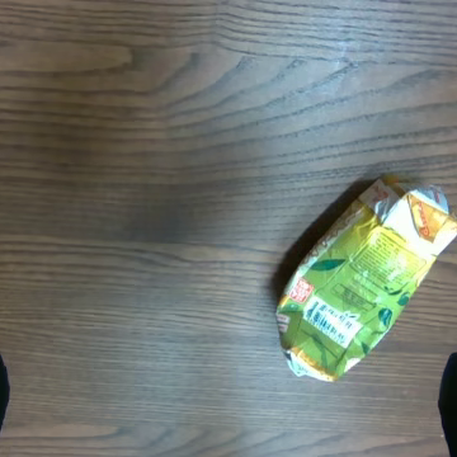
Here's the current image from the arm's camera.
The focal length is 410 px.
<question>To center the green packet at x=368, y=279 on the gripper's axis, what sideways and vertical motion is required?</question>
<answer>9.0 cm right, 6.1 cm down</answer>
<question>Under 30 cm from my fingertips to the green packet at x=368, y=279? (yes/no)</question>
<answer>Yes</answer>
